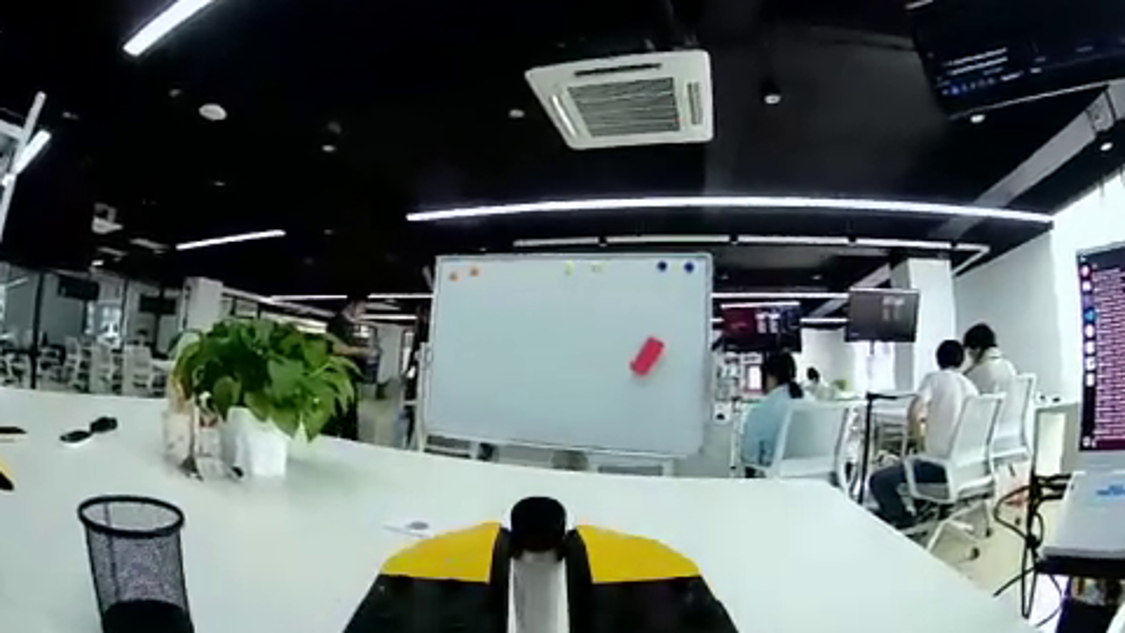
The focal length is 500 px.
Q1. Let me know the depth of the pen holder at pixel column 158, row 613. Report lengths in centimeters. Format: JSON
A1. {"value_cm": 22.2}

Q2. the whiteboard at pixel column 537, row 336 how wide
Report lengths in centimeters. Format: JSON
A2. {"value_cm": 58.3}

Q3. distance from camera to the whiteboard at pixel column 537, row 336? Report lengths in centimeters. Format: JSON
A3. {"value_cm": 152.1}

